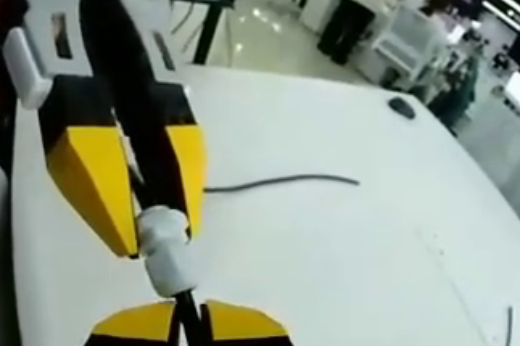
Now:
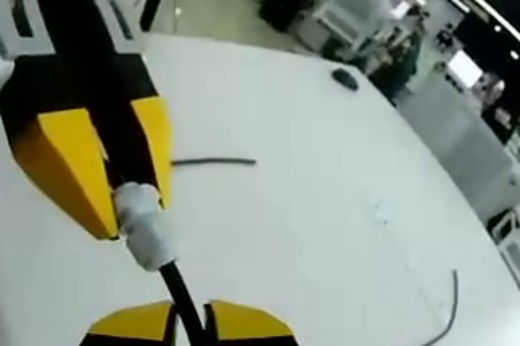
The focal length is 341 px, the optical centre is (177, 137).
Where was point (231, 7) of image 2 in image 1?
[289, 41]
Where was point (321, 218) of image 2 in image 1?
[372, 248]
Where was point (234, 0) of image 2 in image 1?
[292, 34]
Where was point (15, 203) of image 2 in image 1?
[59, 223]
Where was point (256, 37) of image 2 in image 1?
[314, 70]
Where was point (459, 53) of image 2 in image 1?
[515, 75]
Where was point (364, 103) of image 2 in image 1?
[420, 131]
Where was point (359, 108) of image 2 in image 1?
[414, 135]
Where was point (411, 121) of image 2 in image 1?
[470, 149]
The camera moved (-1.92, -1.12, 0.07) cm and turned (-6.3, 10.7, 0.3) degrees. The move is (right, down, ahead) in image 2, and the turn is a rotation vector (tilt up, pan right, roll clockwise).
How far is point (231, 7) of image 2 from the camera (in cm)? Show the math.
In image 1: (289, 41)
Lens distortion: too large to triangulate
Depth by eye ≈ 348.6 cm
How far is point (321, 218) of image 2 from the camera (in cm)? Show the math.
In image 1: (372, 248)
Lens distortion: too large to triangulate
Depth by eye ≈ 46.6 cm
